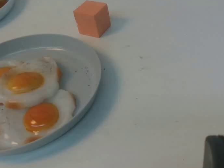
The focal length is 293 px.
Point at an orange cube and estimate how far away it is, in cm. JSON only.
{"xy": [92, 18], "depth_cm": 39.2}
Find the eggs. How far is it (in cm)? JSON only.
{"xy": [26, 84], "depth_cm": 32.9}
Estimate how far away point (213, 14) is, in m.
0.421
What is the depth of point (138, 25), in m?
0.425
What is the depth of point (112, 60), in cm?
37.4
